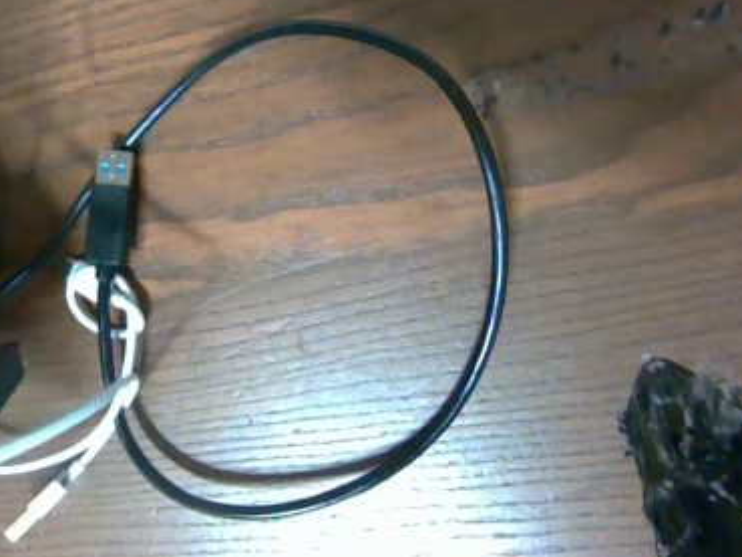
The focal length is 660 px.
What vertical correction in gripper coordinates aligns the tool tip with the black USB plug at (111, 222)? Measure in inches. 1.1 down
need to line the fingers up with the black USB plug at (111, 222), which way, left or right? left
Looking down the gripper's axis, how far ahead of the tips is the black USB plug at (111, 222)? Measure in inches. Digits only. 5.2
